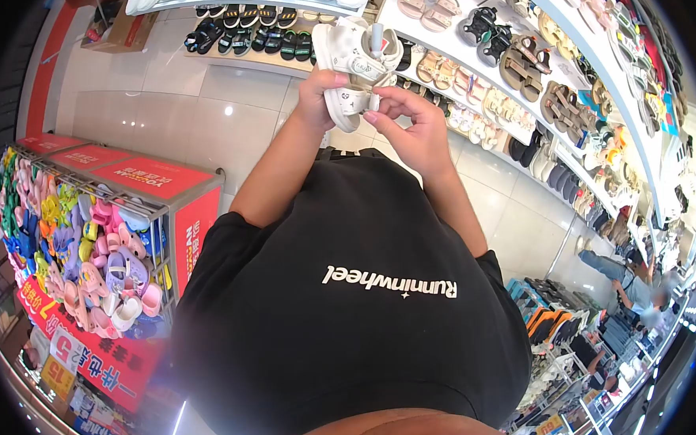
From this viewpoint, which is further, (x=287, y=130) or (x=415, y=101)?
(x=287, y=130)

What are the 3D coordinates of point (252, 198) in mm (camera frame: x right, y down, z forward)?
(-140, -28, 338)

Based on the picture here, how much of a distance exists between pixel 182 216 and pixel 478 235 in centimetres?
107.0

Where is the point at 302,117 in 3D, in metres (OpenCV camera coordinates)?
(-0.058, -0.128, 0.290)

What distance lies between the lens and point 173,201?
0.81 m

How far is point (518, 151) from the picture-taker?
45.76 inches

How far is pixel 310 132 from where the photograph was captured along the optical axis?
31.6cm

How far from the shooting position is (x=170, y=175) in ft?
3.43

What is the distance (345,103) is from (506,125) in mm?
1082

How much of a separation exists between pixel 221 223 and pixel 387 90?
0.30 metres

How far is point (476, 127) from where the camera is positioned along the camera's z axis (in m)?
1.25

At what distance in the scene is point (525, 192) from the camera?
1654 mm

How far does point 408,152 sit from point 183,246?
109.6cm

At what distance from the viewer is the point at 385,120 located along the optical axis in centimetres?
27.3

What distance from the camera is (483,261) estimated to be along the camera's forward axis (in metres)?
0.37

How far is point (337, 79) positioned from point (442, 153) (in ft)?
0.50

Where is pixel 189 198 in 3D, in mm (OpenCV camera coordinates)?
(-704, -86, 916)

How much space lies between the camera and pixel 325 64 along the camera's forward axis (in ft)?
0.80

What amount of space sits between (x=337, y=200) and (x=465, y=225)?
200mm
